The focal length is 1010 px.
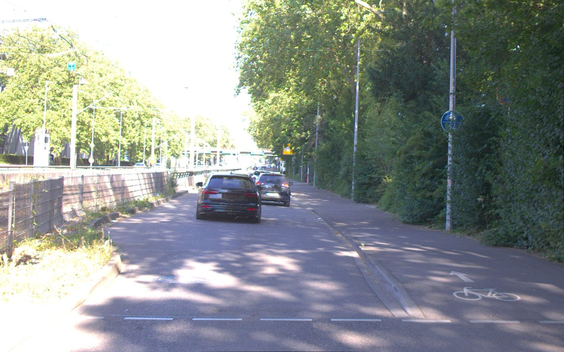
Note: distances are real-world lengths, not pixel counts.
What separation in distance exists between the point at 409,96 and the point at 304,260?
13247mm

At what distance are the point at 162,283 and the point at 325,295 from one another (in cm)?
243

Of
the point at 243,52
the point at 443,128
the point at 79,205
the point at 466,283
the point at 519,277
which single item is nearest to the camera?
the point at 466,283

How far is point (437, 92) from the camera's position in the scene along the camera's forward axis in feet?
95.9

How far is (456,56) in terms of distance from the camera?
30659 millimetres

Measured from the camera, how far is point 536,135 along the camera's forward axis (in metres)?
18.4

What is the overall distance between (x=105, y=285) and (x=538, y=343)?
5.32 m

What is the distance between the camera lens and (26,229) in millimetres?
15446

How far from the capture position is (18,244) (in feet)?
48.0

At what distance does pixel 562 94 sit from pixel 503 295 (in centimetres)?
544

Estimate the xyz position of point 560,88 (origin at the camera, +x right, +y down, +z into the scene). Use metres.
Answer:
(4.81, -1.43, 17.26)

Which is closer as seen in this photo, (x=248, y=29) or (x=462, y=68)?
(x=462, y=68)

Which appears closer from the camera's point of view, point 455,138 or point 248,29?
point 455,138

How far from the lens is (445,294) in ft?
38.9

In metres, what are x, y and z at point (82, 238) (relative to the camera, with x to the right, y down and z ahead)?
(-3.63, 1.21, 18.53)

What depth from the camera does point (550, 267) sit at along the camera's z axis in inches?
613

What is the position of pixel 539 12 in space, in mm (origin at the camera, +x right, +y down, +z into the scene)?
(4389, -2701, 17062)

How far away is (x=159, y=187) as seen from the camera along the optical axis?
4049 cm

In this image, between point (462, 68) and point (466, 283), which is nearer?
point (466, 283)

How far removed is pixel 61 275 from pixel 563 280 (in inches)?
261

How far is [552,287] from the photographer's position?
41.3 feet

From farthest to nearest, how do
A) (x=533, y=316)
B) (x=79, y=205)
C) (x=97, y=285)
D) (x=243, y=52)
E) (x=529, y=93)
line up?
(x=243, y=52) > (x=79, y=205) > (x=529, y=93) > (x=97, y=285) > (x=533, y=316)

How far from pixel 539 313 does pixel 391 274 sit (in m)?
3.47
